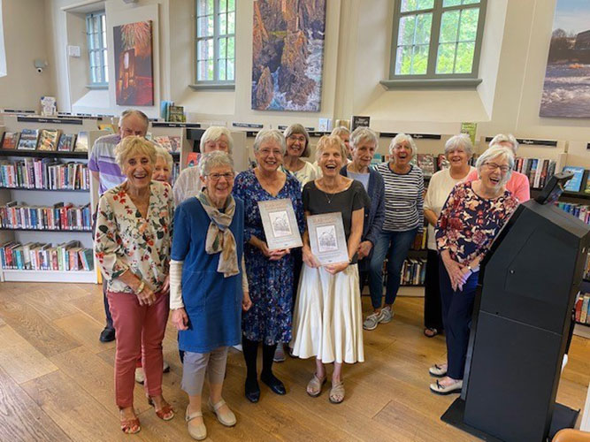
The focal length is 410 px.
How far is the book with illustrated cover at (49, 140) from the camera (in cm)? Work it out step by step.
Edges: (38, 140), (59, 140)
Actual span: about 20.0 cm
Apparent span = 59 - 38 = 21 px
Distance from the camera = focal length * actual span / apparent span = 410 * 20.0 / 21 = 390.5 cm
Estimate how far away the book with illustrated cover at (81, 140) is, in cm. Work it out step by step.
Edges: (81, 131), (81, 152)
Actual span: about 19.7 cm
Apparent span = 152 - 131 = 21 px
Distance from the camera = focal length * actual span / apparent span = 410 * 19.7 / 21 = 384.6 cm
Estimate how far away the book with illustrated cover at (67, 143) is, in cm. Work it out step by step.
Edges: (58, 142), (75, 142)
Actual span: about 15.9 cm
Apparent span = 75 - 58 = 17 px
Distance from the camera = focal length * actual span / apparent span = 410 * 15.9 / 17 = 383.5 cm
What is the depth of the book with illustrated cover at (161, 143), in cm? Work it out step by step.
Edges: (152, 140), (170, 140)
Actual span: about 17.1 cm
Apparent span = 170 - 152 = 18 px
Distance from the camera = focal length * actual span / apparent span = 410 * 17.1 / 18 = 389.5 cm
